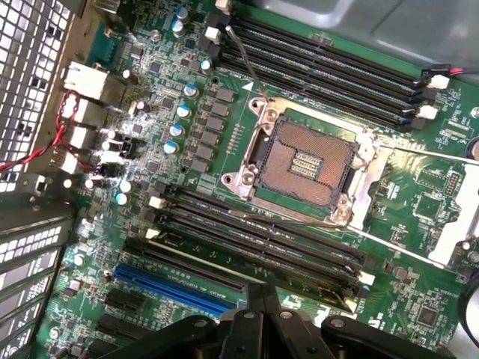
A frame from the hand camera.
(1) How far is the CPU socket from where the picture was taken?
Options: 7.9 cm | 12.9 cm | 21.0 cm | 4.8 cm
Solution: 21.0 cm
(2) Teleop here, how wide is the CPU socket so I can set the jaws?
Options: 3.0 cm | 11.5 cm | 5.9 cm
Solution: 5.9 cm
